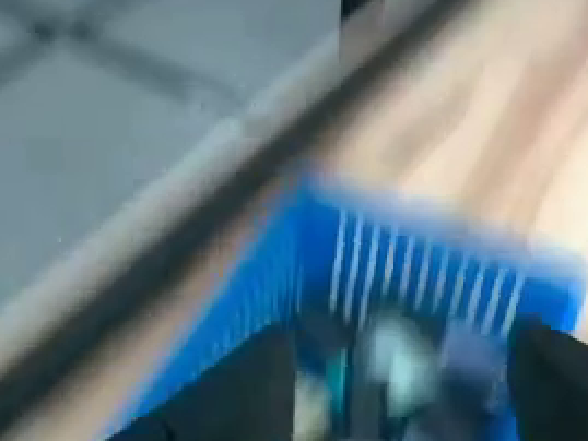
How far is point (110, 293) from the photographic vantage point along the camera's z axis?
28.9cm

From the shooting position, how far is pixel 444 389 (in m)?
0.237

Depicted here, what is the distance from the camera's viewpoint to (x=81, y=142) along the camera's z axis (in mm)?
1771

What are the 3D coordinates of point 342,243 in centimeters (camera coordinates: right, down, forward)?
(1.9, 0.9, 27.5)

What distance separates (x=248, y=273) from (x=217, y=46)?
1.911 meters

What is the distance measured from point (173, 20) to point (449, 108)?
191.7 cm

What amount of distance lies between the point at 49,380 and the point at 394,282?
0.135m

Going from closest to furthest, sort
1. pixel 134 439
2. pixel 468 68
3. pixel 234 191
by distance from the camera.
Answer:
1. pixel 134 439
2. pixel 234 191
3. pixel 468 68

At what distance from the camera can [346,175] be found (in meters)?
0.357

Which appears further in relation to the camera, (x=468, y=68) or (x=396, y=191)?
(x=468, y=68)

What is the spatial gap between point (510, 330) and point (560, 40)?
263 millimetres

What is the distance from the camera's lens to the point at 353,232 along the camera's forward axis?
0.271 m

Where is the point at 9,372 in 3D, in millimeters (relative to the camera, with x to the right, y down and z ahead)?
(-104, 56, 267)

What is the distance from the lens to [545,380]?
89mm

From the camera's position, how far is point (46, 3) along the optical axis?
2245mm

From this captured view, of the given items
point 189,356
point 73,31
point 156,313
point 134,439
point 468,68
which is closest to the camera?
point 134,439

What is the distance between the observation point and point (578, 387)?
0.080 m

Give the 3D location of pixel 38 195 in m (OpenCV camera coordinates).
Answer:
(-0.575, -0.057, 1.645)

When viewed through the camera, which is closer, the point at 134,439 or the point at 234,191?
the point at 134,439

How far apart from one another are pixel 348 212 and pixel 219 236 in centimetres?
8.3

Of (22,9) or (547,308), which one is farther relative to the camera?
(22,9)

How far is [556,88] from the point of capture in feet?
1.340

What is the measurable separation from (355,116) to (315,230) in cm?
13.0
